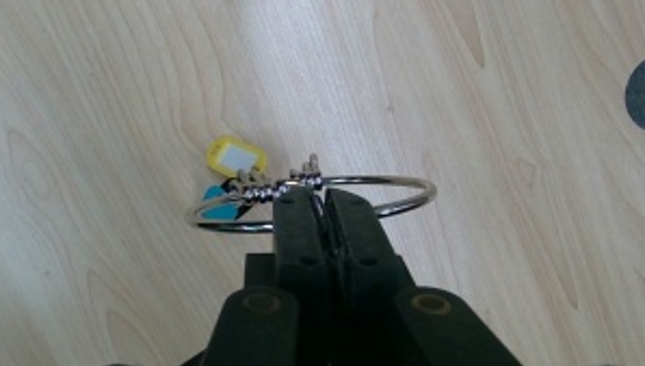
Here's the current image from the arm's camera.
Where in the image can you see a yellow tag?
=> (237, 157)
